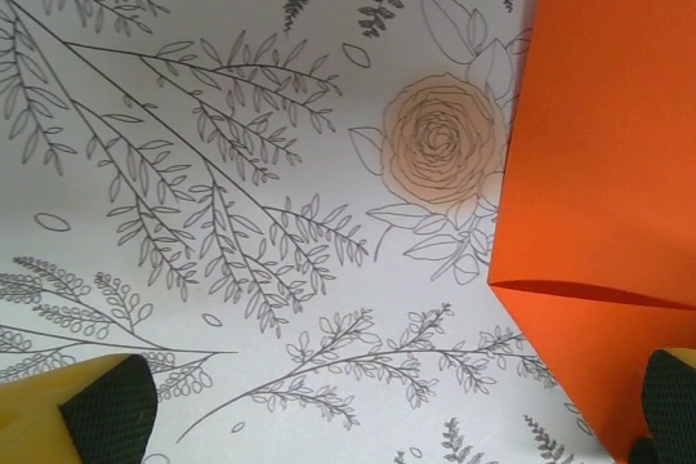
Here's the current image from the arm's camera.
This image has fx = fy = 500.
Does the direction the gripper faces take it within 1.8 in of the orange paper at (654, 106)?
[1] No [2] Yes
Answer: 1
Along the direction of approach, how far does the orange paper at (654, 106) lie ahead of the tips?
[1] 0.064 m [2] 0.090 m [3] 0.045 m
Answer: 2
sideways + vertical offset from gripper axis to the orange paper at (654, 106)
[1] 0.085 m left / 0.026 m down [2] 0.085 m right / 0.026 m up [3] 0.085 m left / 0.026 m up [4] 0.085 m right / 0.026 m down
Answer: 2
